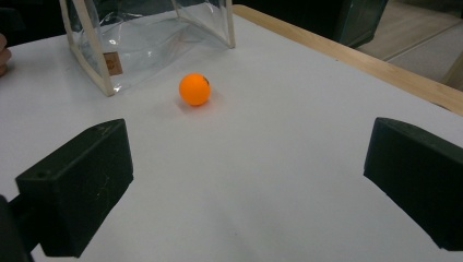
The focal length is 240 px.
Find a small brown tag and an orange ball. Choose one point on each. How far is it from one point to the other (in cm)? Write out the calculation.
Small brown tag: pixel (111, 57), depth ≈ 30.8 cm
Orange ball: pixel (193, 86), depth ≈ 29.1 cm
Offset in the image plane ≈ 11.7 cm
Depth offset = 30.8 - 29.1 = 1.7 cm
Straight-line distance = √(offset in the image plane² + depth offset²) = √(11.7² + 1.7²) = 11.8 cm
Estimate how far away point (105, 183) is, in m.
0.072
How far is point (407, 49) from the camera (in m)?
1.901
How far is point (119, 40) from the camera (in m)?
0.457
